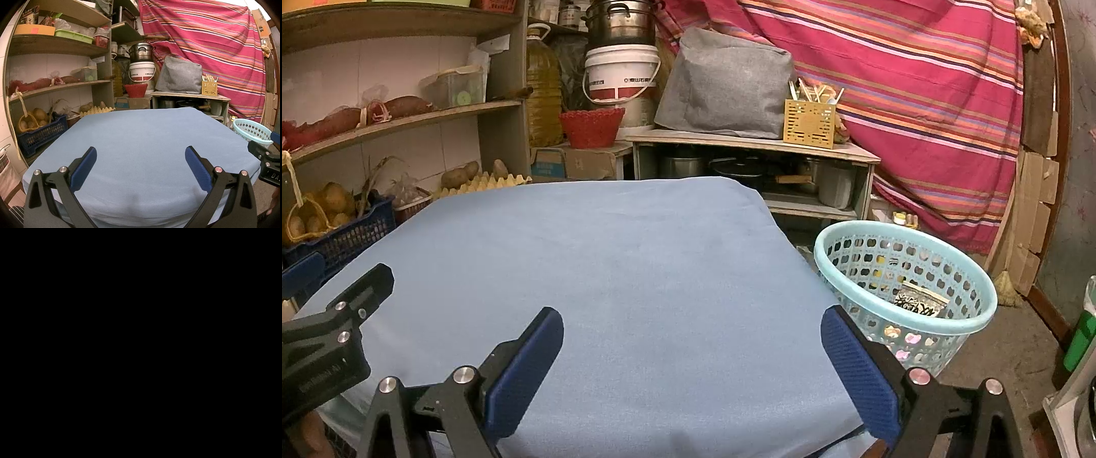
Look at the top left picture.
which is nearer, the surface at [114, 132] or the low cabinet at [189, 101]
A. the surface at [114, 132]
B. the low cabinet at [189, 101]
A

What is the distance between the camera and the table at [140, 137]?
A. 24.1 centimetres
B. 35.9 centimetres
B

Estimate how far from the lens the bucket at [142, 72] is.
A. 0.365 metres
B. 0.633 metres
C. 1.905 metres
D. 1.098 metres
D

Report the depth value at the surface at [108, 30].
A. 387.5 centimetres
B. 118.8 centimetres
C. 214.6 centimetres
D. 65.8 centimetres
D

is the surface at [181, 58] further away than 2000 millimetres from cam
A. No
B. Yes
A

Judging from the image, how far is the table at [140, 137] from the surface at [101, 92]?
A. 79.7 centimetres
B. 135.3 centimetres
A

